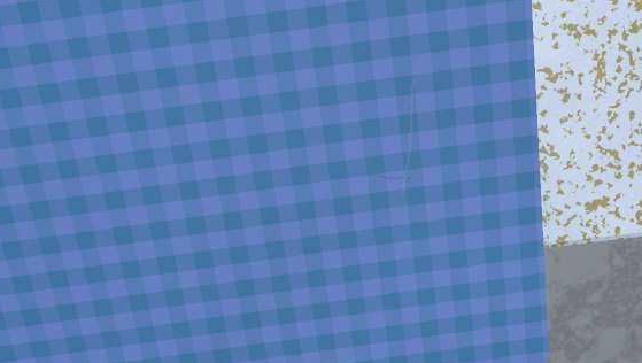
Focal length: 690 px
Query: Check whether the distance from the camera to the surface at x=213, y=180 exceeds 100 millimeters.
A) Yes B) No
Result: A
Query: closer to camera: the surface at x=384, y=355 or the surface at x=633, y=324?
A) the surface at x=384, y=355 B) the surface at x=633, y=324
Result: A
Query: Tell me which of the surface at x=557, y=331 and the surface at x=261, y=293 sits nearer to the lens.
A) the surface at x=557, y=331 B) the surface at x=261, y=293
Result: B
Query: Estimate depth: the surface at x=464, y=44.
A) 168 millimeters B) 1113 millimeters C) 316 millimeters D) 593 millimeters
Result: A
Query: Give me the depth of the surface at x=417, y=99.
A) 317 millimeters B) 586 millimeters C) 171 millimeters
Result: C
